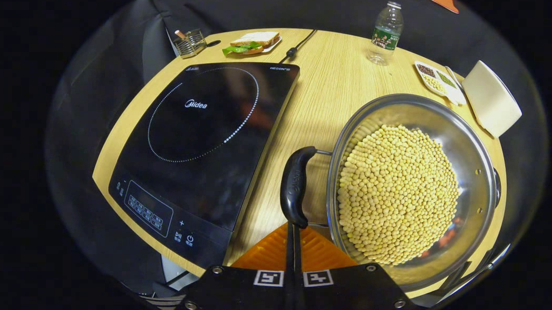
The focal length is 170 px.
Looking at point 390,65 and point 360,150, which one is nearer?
point 360,150

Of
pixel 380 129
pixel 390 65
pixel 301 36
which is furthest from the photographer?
pixel 301 36

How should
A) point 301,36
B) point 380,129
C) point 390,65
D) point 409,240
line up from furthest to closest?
point 301,36 > point 390,65 > point 380,129 > point 409,240

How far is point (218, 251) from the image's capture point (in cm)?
14.0

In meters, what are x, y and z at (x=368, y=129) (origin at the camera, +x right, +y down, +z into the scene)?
(0.123, -0.039, 0.200)

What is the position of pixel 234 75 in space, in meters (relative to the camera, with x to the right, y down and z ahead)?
(-0.069, -0.143, 0.238)

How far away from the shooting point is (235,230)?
152 mm

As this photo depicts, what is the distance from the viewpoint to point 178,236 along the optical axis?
5.85 inches

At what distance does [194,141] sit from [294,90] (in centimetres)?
19.3

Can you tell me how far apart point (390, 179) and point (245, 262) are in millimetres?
190

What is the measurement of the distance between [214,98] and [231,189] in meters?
0.15

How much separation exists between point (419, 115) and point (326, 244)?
243 mm

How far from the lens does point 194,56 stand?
0.42 meters

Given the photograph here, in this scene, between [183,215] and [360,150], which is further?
[360,150]

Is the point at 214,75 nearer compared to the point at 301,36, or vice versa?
the point at 214,75

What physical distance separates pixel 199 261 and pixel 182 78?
0.34 metres

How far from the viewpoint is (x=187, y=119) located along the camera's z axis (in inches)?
8.31

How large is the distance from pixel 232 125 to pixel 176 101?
0.13 m

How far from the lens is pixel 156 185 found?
175 millimetres

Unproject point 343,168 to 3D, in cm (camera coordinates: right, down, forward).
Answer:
(8.0, 1.9, 18.9)

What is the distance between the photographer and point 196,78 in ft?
0.83

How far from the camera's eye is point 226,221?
152 millimetres

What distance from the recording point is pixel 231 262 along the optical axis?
171 millimetres
